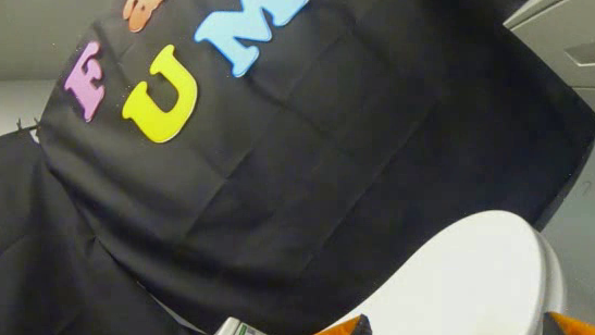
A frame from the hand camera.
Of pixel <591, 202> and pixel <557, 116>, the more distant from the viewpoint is pixel <557, 116>.
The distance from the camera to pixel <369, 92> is 1091 mm.
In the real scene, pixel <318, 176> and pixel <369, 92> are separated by 341 mm, point to point.
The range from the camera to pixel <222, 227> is 1219 mm.
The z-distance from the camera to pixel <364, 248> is 1123 mm.
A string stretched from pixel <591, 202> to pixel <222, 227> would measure 1238 mm.
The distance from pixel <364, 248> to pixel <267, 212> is 347 mm.
